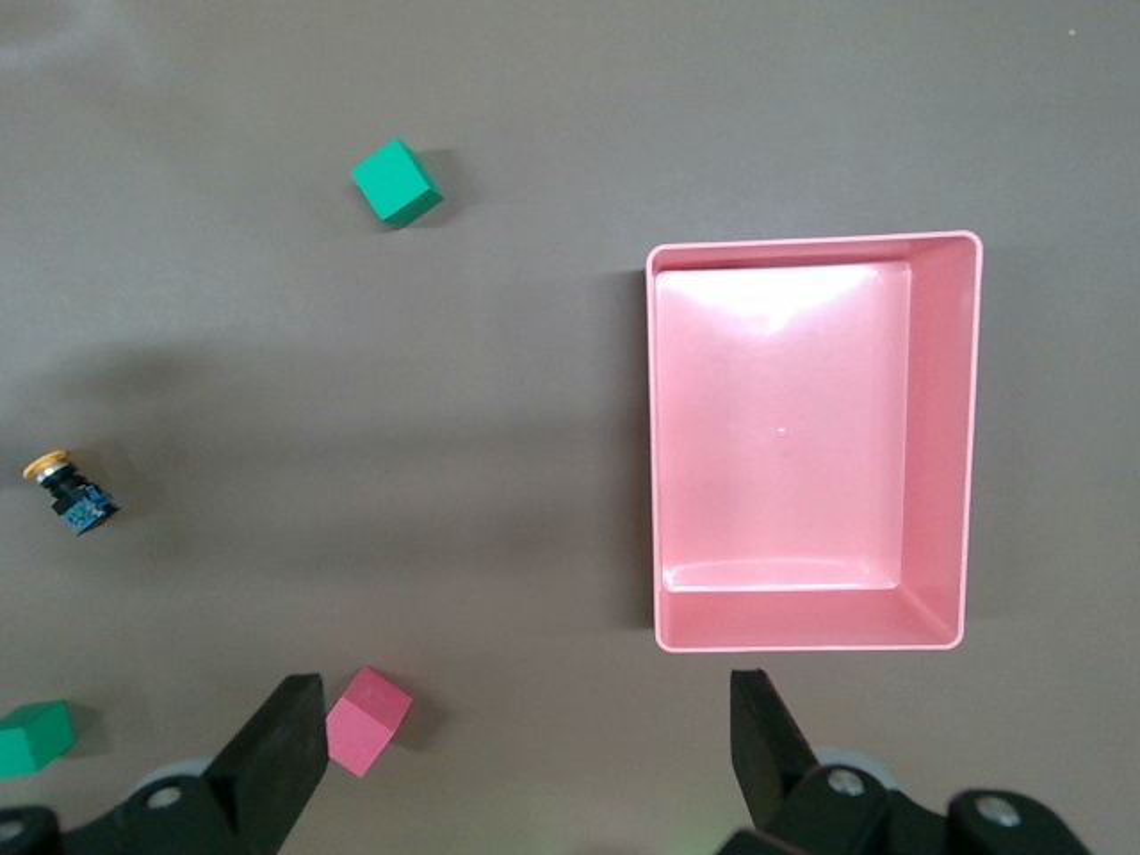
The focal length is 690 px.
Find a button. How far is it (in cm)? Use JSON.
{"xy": [70, 494], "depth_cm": 64.8}
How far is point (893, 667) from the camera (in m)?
0.654
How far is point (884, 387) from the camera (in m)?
0.611
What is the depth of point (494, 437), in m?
0.645
